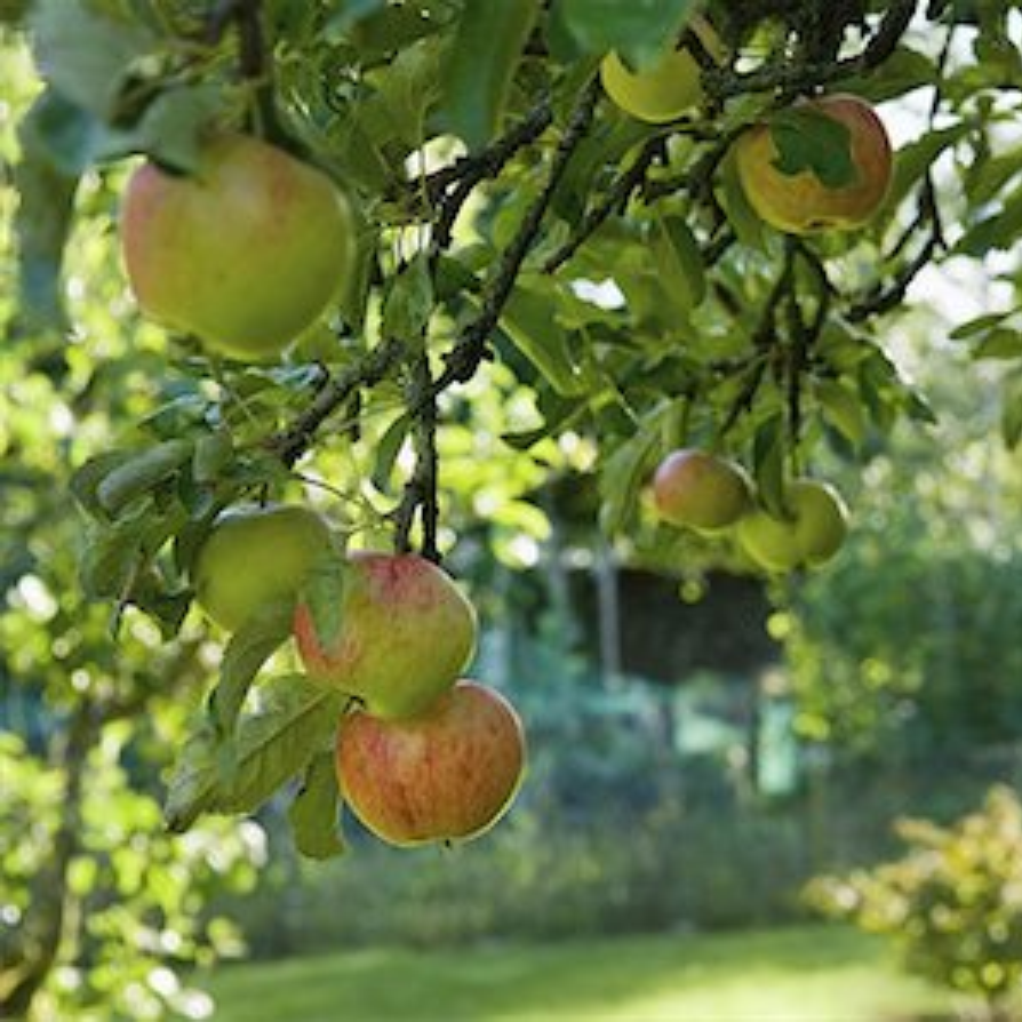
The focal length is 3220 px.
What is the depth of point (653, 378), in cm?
150.7
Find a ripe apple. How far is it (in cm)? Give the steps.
Location: (238, 245)
Endpoints: (125, 234), (351, 258)
Apparent span = √((351 - 125)² + (258 - 234)²) = 227 px
True span ≈ 6.7 cm
Depth = focal length · true span / apparent span = 3220 · 6.7 / 227 = 95.0 cm
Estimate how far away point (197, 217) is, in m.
0.952
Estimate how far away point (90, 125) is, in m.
0.904
